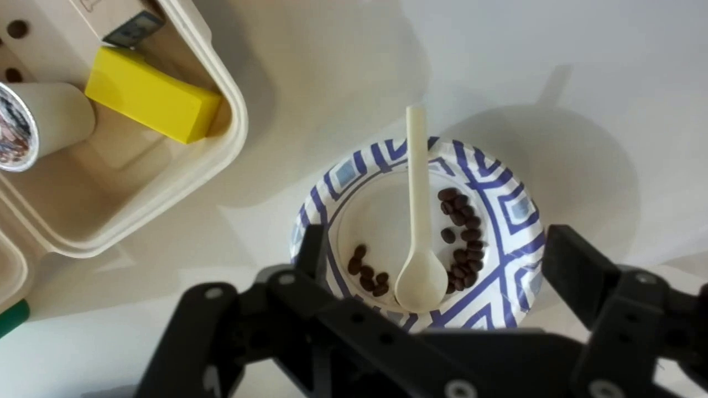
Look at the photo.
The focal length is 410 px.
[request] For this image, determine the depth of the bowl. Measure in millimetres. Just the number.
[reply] 230
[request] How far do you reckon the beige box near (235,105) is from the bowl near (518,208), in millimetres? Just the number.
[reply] 166
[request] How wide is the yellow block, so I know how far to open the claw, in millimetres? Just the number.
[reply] 31
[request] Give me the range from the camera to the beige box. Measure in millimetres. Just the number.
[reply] 218
